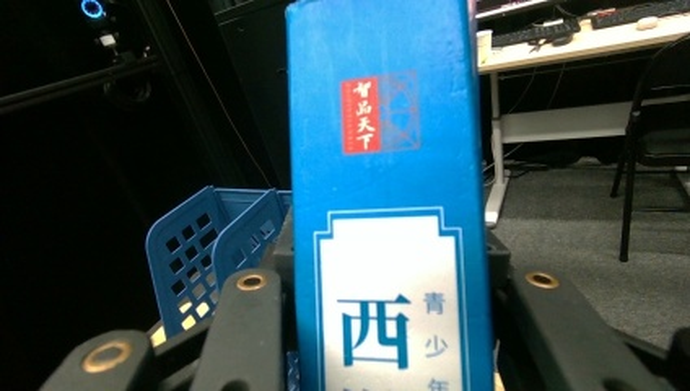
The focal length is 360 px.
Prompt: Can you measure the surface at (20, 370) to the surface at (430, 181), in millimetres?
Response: 1517 mm.

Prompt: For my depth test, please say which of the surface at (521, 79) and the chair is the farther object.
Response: The surface at (521, 79).

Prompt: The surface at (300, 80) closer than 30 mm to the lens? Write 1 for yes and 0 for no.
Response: 0

